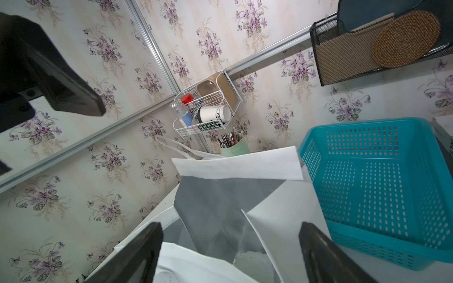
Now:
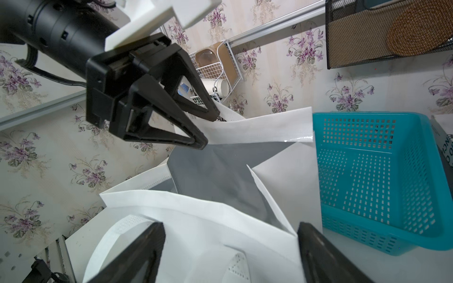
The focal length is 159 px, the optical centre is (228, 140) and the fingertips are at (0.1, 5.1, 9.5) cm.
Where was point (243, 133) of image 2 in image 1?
[238, 170]
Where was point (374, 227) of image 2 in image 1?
[389, 243]
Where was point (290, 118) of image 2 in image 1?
[277, 157]
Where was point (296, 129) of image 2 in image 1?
[284, 167]
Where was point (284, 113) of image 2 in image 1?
[271, 151]
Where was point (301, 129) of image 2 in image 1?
[289, 167]
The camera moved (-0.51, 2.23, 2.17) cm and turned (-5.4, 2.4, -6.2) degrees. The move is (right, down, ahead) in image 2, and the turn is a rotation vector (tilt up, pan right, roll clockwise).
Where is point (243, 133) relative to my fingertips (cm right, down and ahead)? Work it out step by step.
Match in image 1: (238, 170)
Lens distortion: small, but non-square pixels can throw off triangulation
Depth by eye ~ 18.7 cm
Right of the camera = (x - centre x) * depth / focal length = (243 - 228) * 18.7 / 159 = 1.8 cm
Down from the camera = (y - centre y) * depth / focal length = (133 - 140) * 18.7 / 159 = -0.8 cm
Offset = (right, down, depth) - fingertips = (1.8, -0.8, 18.7) - (0.1, 5.1, 9.5) = (1.7, -5.9, 9.2) cm
Between the fingers? no
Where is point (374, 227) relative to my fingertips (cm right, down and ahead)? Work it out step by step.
Match in image 1: (389, 243)
Lens distortion: small
With the camera's turn undone = (389, 243) rotated by (5.4, -2.4, 6.2) degrees = (358, 234)
Disparity in x = 358 - 374 = -16 px
Pixels from centre = 358 - 228 = 130 px
Depth = (focal length * move right - pixels from centre * move ahead) / disparity = (159 * (-0.51) - 130 * 2.17) / (-16) = (-81.09 - 282.1) / (-16) = -363.19 / (-16) = 22.7 cm
Right of the camera ~ 21.0 cm
Down from the camera ~ 11.6 cm
Offset = (right, down, depth) - fingertips = (21.0, 11.6, 22.7) - (0.1, 5.1, 9.5) = (20.9, 6.5, 13.2) cm
Between the fingers? no
